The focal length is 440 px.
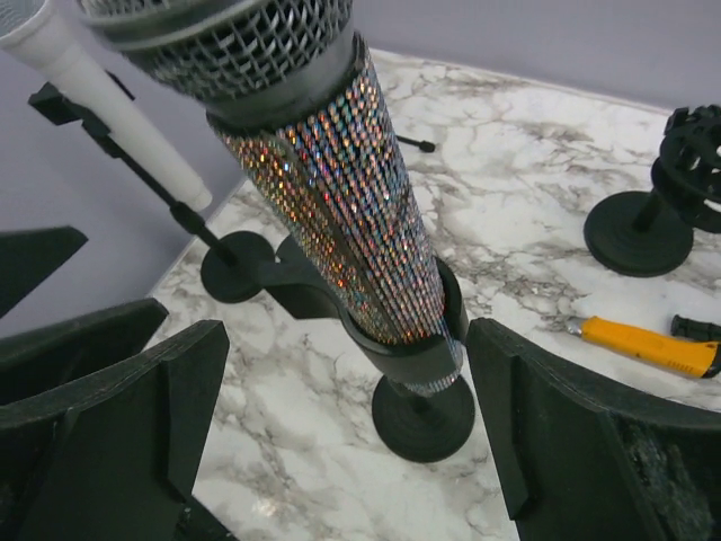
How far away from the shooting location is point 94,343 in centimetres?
18.1

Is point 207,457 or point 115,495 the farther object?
point 207,457

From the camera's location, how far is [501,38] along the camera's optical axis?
24.96 inches

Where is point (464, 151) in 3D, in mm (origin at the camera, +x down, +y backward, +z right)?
(-171, -622, 143)

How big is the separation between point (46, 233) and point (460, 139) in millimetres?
531

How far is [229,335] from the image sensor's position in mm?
580

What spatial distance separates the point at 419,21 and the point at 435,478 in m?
0.649

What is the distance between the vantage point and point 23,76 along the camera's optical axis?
45.5 centimetres

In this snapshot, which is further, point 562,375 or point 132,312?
point 132,312

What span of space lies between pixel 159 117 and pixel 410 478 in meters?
0.548

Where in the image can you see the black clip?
(412,363)

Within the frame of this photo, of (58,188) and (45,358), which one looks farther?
(58,188)

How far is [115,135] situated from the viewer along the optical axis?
1.170 ft

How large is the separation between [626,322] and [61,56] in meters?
0.554

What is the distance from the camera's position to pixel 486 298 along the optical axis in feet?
1.696

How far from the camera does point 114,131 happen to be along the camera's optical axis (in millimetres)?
353

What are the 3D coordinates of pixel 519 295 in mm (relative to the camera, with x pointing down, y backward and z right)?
(26, -509, 180)

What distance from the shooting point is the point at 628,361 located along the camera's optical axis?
1.475 feet

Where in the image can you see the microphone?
[338,203]
